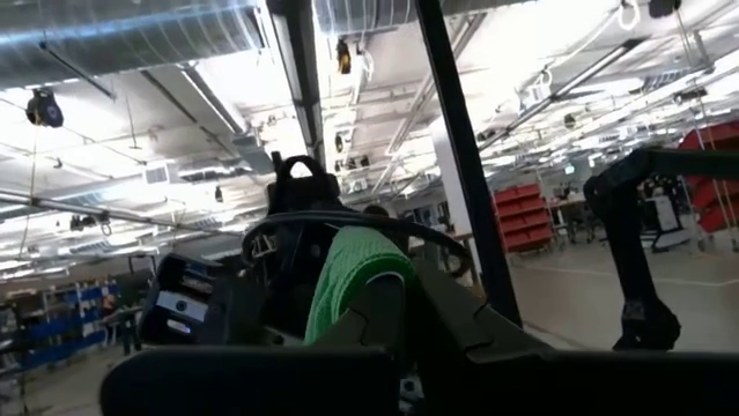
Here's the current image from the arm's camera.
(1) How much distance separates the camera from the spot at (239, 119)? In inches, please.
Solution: 165.2 in
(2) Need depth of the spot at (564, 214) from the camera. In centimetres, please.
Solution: 558.8 cm
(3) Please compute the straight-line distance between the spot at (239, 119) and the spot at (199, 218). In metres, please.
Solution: 2.075 m
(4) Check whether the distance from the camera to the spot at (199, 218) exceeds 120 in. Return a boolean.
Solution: true
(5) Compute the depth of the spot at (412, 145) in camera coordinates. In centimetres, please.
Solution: 556.0 cm
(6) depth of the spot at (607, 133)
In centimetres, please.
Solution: 544.0 cm
